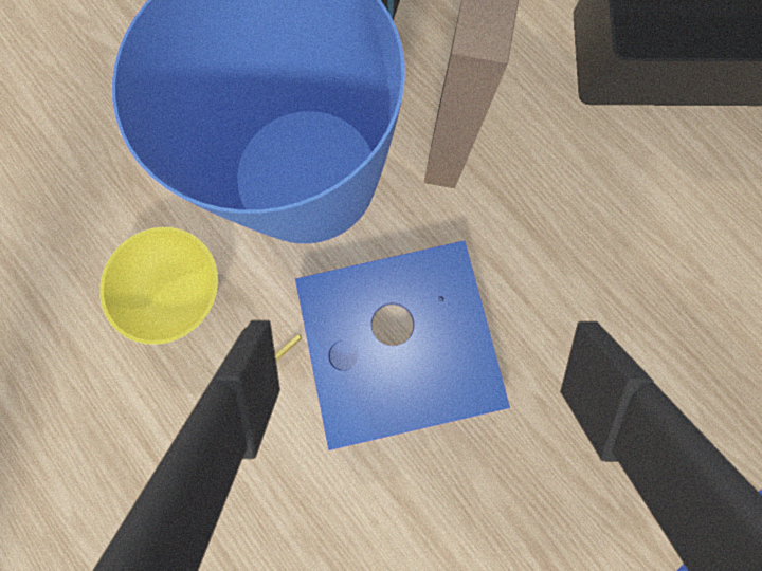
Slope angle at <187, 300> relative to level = 0°
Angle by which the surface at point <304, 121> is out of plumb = 90°
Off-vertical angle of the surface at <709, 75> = 0°
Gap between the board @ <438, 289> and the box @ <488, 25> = 0.052 metres
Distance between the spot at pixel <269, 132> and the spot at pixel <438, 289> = 0.209 metres
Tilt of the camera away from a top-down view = 9°
